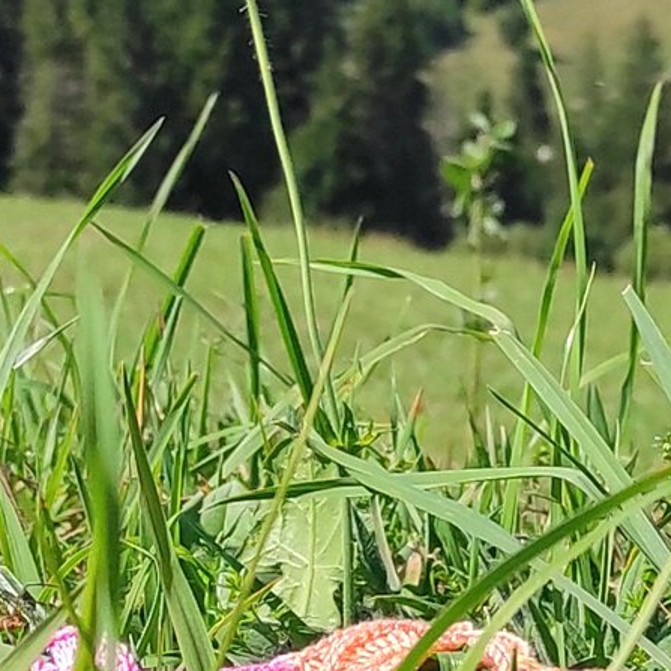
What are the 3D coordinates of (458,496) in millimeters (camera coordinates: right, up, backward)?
(91, -118, -1266)

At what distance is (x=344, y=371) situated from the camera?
1.38 metres

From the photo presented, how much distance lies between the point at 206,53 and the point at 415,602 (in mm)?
45658

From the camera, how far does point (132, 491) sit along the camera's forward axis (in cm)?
109

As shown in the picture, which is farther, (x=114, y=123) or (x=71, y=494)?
(x=114, y=123)

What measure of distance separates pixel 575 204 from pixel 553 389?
0.48ft

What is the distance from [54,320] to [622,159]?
4364 cm

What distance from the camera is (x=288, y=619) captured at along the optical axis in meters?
1.03

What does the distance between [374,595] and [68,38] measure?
47.0 m

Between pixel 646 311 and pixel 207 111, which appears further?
pixel 207 111

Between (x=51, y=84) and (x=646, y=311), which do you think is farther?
(x=51, y=84)

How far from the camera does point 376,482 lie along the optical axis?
0.87 m

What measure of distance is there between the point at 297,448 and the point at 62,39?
47.2m

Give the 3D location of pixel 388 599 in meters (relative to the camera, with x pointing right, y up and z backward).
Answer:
(0.03, -0.15, -1.01)

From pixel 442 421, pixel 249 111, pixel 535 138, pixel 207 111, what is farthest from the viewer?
pixel 535 138

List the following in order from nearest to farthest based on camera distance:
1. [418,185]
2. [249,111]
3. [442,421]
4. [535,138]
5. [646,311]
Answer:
1. [646,311]
2. [442,421]
3. [249,111]
4. [418,185]
5. [535,138]

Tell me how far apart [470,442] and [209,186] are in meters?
33.1

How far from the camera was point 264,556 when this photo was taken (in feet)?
3.40

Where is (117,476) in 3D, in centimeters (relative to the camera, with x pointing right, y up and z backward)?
(-5, -3, -42)

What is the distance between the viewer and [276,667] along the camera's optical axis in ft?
2.82

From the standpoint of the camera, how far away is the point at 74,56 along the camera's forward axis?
46596 millimetres

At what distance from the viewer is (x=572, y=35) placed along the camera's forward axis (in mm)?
72695

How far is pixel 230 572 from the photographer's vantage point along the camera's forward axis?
106cm
